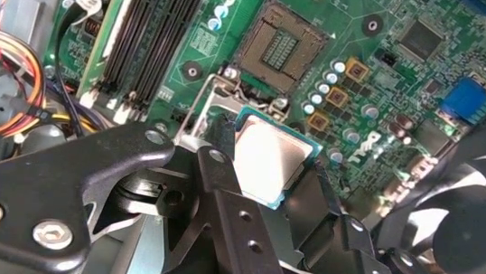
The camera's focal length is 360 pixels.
Prompt: I'm trying to tell which is farther from the camera, the motherboard or the cpu.
[A] the cpu [B] the motherboard
Response: [B]

Prompt: For a two-finger grasp, how wide is the open socket?
[A] 7.0 centimetres [B] 4.0 centimetres
Response: [B]

Prompt: Depth of the open socket from the viewer?
[A] 20.6 centimetres [B] 40.3 centimetres
Response: [A]

